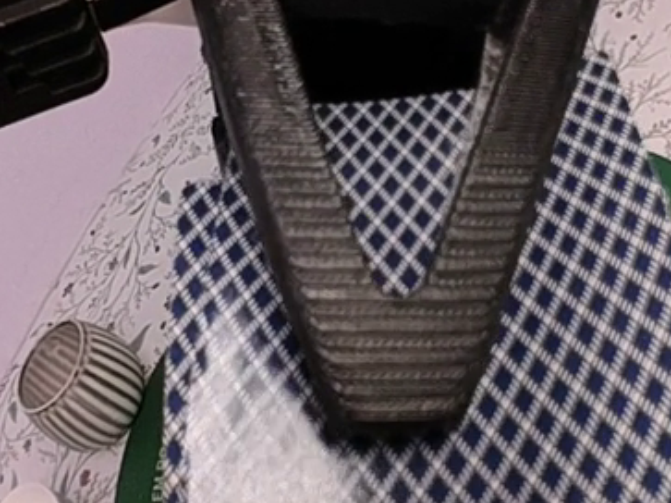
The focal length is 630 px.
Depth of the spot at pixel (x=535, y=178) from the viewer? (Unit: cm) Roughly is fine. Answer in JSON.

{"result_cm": 7}

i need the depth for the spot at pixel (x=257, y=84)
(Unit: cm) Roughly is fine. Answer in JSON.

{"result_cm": 7}

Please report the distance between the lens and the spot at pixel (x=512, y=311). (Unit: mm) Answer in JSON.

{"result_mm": 73}

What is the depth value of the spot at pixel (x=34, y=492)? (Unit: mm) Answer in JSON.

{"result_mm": 406}

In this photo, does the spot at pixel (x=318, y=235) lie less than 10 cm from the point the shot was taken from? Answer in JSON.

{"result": true}

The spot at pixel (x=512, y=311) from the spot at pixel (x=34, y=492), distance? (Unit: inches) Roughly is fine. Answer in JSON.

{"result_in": 18}

